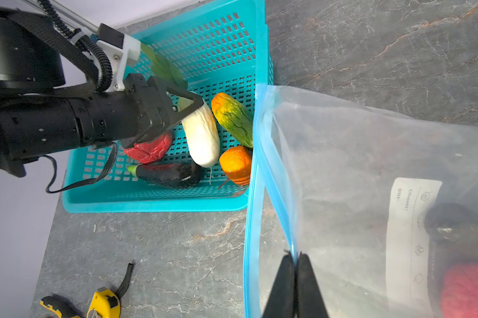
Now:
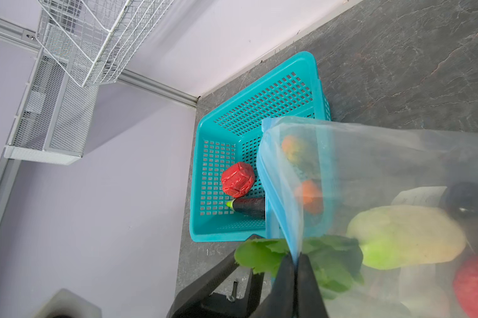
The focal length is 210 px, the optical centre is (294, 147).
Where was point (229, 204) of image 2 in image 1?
[131, 168]
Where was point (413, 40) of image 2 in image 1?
[367, 18]
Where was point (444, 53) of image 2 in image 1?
[393, 36]
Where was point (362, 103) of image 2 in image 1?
[308, 72]
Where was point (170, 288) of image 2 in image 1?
[29, 276]
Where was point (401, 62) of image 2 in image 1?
[353, 37]
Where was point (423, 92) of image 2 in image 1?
[369, 72]
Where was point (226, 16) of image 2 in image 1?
out of view
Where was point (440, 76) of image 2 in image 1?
[386, 58]
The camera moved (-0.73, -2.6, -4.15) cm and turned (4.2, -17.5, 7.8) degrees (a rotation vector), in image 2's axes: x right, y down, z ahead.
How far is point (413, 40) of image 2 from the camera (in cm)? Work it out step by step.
Match in image 1: (367, 18)
Lens distortion: small, but non-square pixels can throw off triangulation
Depth by eye ~ 33.3 cm
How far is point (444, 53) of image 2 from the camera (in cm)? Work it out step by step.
Match in image 1: (393, 36)
Lens distortion: small, but non-square pixels can throw off triangulation
Depth by eye ~ 30.2 cm
